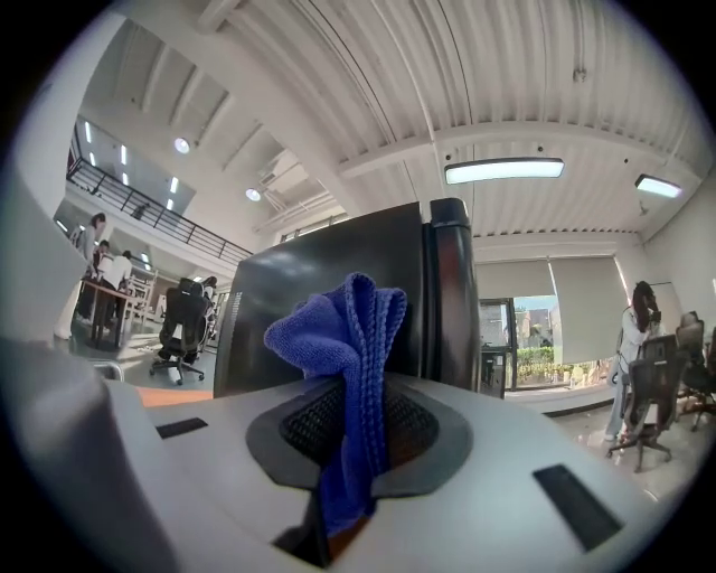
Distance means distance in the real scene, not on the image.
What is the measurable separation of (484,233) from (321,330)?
11.078 feet

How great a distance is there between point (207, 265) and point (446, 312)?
23.278ft

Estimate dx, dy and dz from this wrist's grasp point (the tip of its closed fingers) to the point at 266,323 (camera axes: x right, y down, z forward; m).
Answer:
(-0.107, -0.010, 0.077)

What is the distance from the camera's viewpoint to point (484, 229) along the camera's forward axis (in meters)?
2.422

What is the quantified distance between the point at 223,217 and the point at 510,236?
8.301 m

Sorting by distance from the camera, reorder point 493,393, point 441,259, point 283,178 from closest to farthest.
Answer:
1. point 441,259
2. point 493,393
3. point 283,178

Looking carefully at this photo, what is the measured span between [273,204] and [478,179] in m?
6.629

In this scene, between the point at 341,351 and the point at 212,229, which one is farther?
the point at 212,229

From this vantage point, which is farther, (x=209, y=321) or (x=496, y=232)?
(x=496, y=232)

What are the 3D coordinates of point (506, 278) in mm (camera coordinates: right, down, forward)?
(2574, -181, 2506)

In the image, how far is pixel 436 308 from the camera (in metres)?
0.111

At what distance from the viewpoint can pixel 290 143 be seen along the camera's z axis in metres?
1.211

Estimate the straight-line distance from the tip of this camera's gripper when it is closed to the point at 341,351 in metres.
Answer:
0.028

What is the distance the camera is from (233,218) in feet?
17.189

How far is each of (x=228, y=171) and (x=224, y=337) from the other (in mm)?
7707

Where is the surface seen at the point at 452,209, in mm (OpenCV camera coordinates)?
(74, -65, 124)

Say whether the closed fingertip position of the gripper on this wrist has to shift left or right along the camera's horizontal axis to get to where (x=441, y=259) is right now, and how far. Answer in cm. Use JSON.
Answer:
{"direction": "right", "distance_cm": 6.5}

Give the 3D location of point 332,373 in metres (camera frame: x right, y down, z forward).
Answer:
(-0.016, 0.045, 0.084)

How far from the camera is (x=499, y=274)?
2576mm

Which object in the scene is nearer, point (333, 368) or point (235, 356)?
point (333, 368)

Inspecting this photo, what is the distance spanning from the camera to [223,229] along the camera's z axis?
16.451 feet

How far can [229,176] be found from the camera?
15.273ft

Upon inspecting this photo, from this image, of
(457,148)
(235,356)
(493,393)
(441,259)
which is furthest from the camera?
(493,393)

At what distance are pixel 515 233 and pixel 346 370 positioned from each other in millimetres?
3635

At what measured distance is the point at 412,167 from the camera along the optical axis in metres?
1.646

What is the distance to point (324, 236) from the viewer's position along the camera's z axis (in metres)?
0.178

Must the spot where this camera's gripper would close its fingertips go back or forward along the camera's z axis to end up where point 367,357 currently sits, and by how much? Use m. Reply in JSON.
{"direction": "back", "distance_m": 0.020}
